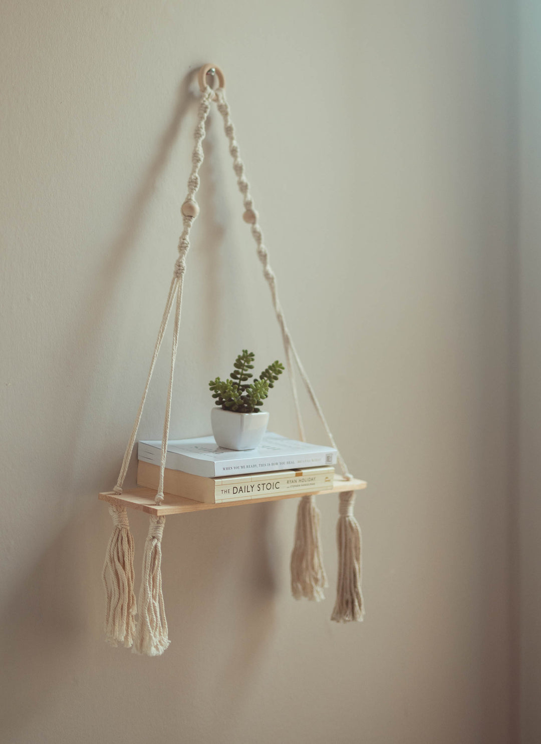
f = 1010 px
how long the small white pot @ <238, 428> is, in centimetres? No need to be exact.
I make the small white pot @ <238, 428> about 6cm.
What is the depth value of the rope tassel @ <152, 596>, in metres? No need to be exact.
It's about 1.15m away.
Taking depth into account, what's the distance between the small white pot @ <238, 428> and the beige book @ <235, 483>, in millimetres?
About 71mm, straight-line.
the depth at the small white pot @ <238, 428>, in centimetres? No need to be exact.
It's roughly 118cm from the lens.
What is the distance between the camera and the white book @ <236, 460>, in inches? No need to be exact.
Somewhere near 45in.
